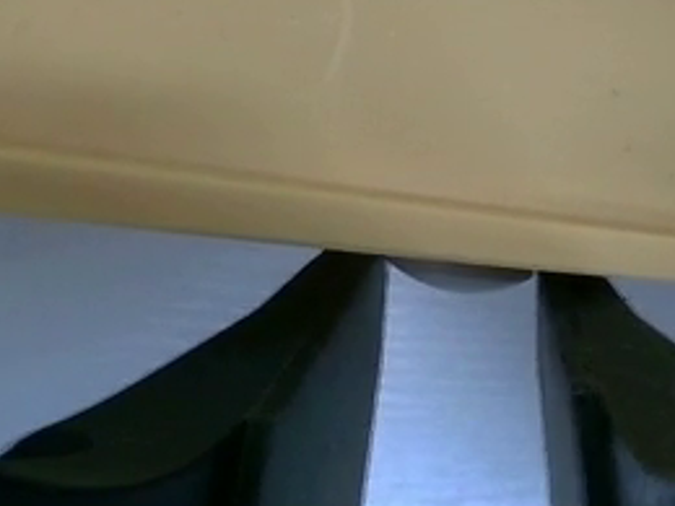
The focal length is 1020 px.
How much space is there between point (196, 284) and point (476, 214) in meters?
0.071

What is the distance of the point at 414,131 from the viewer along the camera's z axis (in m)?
0.115

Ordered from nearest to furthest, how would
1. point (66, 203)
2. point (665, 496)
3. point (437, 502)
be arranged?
point (665, 496) → point (66, 203) → point (437, 502)

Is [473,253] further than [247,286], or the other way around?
[247,286]

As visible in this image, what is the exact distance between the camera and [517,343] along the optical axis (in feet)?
0.646

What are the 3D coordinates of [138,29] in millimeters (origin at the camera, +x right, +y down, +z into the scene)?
(-20, -23, 106)

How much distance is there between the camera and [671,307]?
20.6cm

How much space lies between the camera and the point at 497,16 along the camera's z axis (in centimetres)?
11.4

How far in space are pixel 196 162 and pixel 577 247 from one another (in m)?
0.044

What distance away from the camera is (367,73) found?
0.369 ft

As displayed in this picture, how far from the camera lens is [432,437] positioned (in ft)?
0.638

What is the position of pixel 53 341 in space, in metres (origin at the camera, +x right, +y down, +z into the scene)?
(-0.043, 0.013, 0.167)

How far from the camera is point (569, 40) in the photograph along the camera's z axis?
117 mm

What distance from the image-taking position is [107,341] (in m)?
0.170

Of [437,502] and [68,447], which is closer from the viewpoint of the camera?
[68,447]

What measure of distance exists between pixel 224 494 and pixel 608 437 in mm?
27

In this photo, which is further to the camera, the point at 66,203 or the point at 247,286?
the point at 247,286

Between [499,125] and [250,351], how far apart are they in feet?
0.128

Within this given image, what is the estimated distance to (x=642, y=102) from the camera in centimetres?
12.0

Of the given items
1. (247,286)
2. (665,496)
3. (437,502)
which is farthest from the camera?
(437,502)

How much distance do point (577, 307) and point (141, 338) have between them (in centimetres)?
8.5

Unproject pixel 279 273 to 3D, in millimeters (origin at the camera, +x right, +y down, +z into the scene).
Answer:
(-9, 3, 177)
